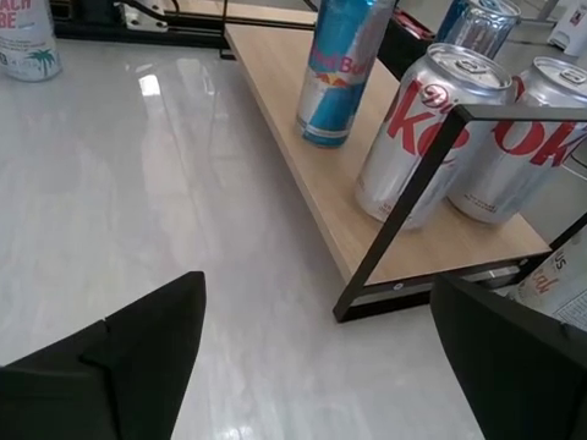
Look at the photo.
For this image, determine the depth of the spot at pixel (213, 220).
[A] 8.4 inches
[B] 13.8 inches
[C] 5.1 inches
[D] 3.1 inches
[B]

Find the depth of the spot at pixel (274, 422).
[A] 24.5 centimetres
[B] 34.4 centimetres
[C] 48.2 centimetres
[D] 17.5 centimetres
[A]

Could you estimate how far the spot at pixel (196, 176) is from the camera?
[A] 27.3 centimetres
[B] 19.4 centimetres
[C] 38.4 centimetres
[C]

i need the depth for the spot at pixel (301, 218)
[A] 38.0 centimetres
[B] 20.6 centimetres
[A]

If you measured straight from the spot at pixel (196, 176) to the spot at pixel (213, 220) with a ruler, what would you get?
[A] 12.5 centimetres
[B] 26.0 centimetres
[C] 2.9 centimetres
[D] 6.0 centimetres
[D]

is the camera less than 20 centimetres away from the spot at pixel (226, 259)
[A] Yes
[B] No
[B]

